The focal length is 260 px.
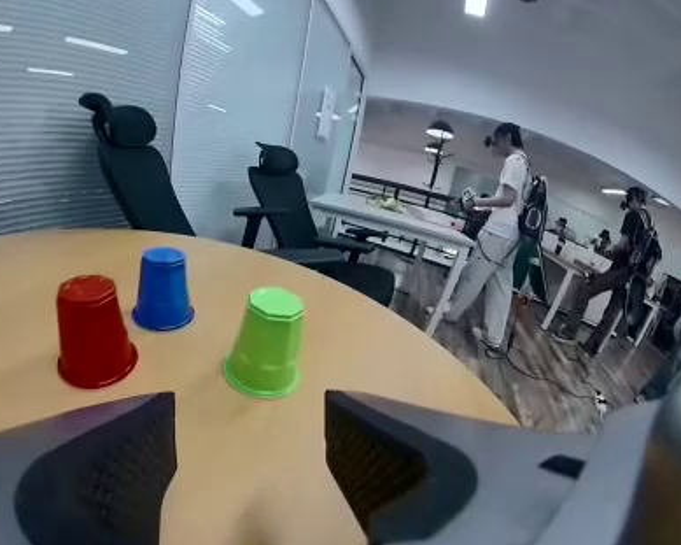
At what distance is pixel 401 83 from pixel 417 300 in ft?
9.723

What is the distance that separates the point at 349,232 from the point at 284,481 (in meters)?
1.502

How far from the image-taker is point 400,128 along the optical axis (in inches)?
165.21

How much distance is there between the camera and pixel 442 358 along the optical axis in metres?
0.350

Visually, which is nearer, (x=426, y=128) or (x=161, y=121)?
(x=161, y=121)

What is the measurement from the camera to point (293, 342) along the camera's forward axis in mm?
208

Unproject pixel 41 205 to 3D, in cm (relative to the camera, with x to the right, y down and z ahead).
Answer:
(-86.3, -20.8, 44.3)

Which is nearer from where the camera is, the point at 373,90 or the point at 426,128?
the point at 373,90

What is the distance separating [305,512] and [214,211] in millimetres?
1407

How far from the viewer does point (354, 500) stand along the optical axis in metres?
0.077

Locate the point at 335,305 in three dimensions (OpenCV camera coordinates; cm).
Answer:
(-0.7, 5.0, 40.6)

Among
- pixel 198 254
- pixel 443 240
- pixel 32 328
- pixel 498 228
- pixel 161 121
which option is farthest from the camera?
pixel 498 228

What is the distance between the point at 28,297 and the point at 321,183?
2821 millimetres

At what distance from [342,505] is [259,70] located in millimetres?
1755

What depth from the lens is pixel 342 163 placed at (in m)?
3.407

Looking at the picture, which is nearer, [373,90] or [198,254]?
[198,254]

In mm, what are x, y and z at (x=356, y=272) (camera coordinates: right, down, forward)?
(84, 0, 1432)

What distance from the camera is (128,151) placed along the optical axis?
21.54 inches

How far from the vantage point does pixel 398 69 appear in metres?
3.314

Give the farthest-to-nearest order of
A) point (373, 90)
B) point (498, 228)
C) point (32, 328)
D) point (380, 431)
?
point (373, 90) > point (498, 228) > point (32, 328) > point (380, 431)

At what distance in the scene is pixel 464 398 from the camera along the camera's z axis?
284mm

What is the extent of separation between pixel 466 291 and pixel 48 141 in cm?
285.8

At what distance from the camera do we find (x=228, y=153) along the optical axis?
123.7 centimetres
